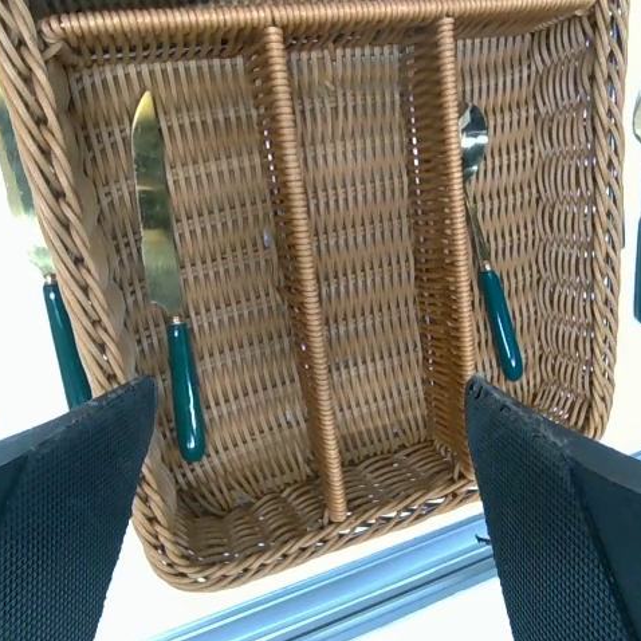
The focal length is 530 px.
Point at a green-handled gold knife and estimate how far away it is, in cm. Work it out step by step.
Position in the image: (148, 146)
Edge pixels: (138, 103), (191, 462)
Size in pixels = √((191 − 138)² + (462 − 103)²) = 363 px
Physical size ≈ 18.8 cm
Depth = focal length × physical size ÷ size in pixels = 530 × 18.8 ÷ 363 = 27.4 cm
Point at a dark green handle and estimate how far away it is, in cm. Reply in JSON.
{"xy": [487, 278], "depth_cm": 33.5}
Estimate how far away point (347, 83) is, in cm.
28.4
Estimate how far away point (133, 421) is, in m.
0.13
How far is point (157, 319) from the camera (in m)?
0.28
